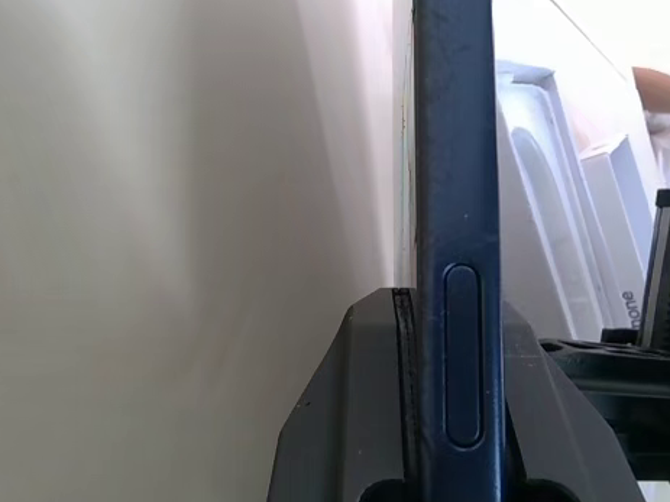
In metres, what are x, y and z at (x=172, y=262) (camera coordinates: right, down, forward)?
(-0.032, 0.002, 0.115)

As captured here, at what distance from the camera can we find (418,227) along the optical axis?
6.4cm

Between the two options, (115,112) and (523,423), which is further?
(115,112)

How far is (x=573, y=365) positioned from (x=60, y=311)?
10.8cm

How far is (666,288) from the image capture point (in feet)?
0.498

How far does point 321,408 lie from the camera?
0.069 metres

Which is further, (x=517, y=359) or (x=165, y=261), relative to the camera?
(x=165, y=261)

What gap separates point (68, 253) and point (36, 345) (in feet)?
0.054

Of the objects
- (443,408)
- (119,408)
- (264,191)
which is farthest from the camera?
(264,191)

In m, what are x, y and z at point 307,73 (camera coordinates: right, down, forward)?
(-0.008, -0.053, 0.170)

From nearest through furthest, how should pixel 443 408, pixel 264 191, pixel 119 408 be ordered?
pixel 443 408
pixel 119 408
pixel 264 191

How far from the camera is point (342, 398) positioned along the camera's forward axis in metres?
0.069

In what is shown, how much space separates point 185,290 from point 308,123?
0.224 feet

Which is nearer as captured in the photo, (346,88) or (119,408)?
(119,408)

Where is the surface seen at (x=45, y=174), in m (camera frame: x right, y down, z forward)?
(-0.050, -0.013, 0.102)

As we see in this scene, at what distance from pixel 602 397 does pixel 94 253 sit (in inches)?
4.40

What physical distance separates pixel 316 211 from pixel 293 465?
98 millimetres

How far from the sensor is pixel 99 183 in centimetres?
10.9

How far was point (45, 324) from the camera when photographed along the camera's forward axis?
9.6 centimetres

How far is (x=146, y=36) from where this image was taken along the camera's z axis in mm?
126

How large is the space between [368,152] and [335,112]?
1.8 cm

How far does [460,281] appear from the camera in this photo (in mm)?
62

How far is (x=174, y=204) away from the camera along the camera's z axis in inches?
4.71
